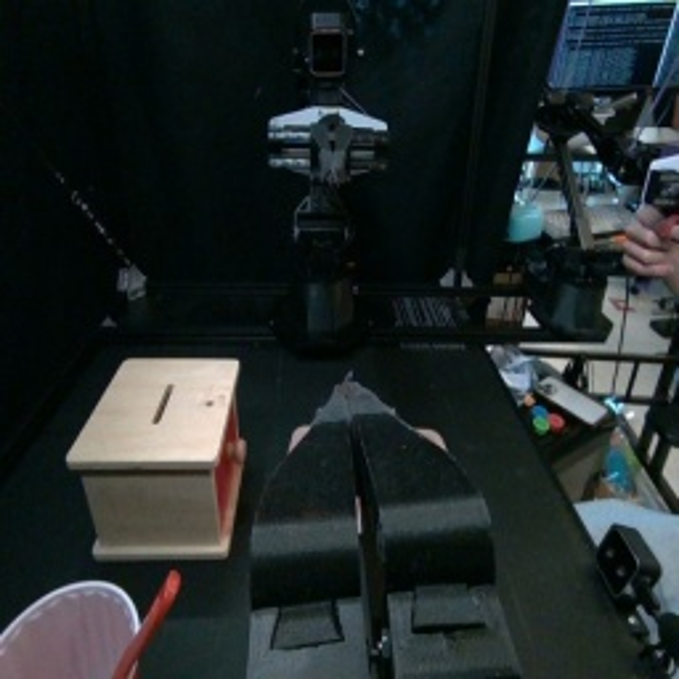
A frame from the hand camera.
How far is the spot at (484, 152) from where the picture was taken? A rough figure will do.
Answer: Estimated at 78 cm.
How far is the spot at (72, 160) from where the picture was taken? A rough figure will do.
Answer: Estimated at 67 cm.
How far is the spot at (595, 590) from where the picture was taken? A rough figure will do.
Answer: Estimated at 42 cm.
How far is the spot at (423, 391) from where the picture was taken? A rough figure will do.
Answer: Estimated at 63 cm.
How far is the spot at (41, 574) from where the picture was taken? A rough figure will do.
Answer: Estimated at 41 cm.
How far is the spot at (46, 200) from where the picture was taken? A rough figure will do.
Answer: Estimated at 61 cm.
